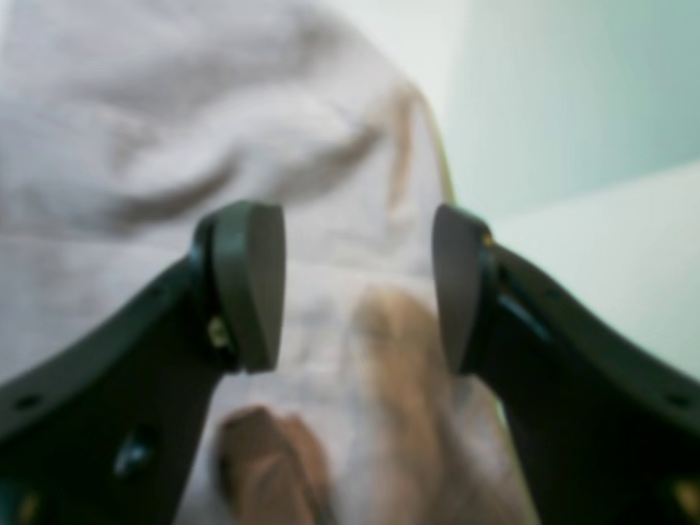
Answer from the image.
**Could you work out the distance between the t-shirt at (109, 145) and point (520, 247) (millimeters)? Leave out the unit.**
177

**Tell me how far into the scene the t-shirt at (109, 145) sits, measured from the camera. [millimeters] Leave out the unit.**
172

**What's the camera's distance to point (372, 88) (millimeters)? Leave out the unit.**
170

